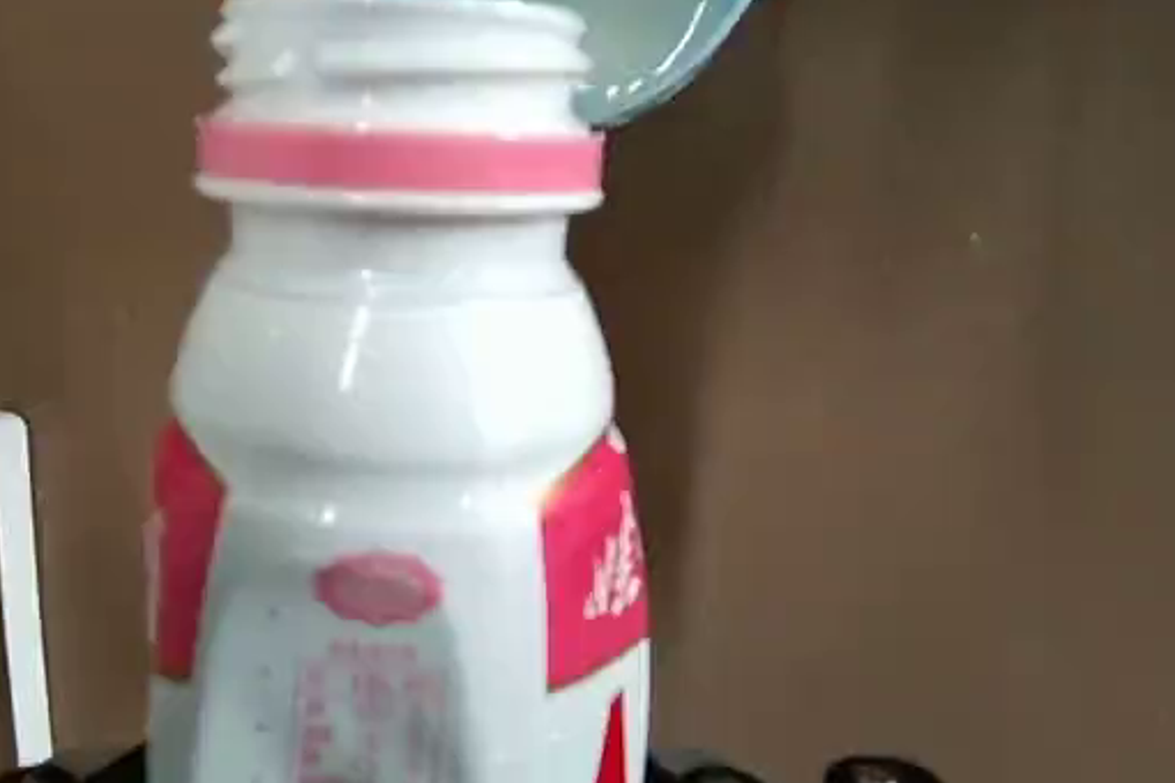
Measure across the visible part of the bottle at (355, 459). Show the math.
Real span ≈ 4.5 cm
Endpoints: (162, 459), (627, 459)
Span in the image = 627 − 162 = 465 px
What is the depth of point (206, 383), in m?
0.081
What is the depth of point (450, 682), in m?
0.079
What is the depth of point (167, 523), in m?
0.083
